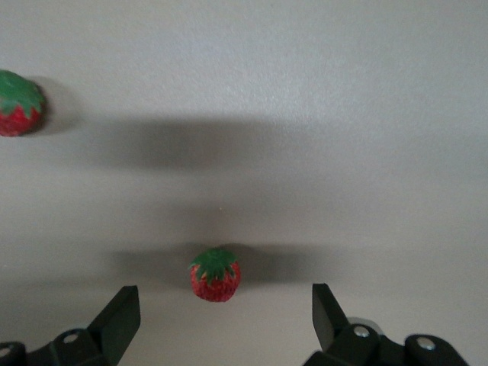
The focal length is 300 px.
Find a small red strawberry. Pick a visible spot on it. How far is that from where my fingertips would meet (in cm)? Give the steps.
Where the fingertips would meet: at (226, 291), depth ≈ 16.4 cm
Small red strawberry: at (214, 270), depth ≈ 17.9 cm
Ahead = object depth − fingertip depth = 17.9 − 16.4 = 1.5 cm
Right of the fingertips ≈ -0.8 cm
Down from the fingertips ≈ -0.7 cm
Distance = √(ahead² + right² + down²) = √(1.5² + (-0.8)² + (-0.7)²) = 1.8 cm
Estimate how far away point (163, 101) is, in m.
0.17
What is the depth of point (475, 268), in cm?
20.2
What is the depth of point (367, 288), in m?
0.20
